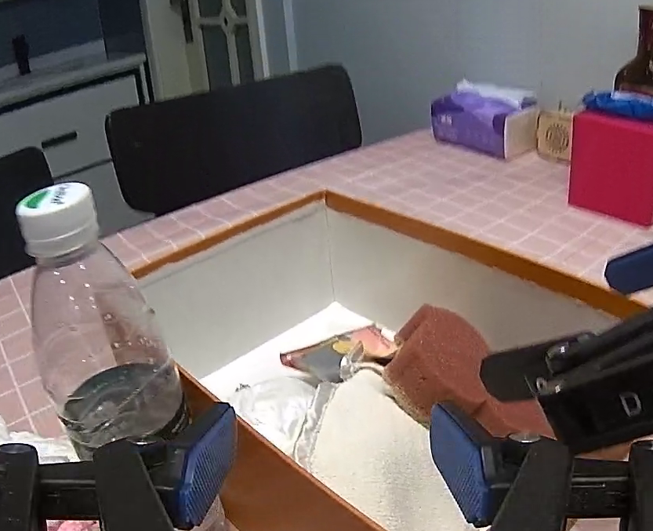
**Question:** Can you see whether point (393, 111) or point (88, 1) is farther from the camera? Reply in plain English.
**Answer:** Point (88, 1) is further away.

**Question:** When you look at this picture and think about how far things are from the camera, which would you say is nearer, point (318, 245) or point (387, 179)? Reply in plain English.
**Answer:** I'd say point (318, 245).

**Question:** Is point (14, 180) at a shallower depth than point (337, 56)?
**Answer:** yes

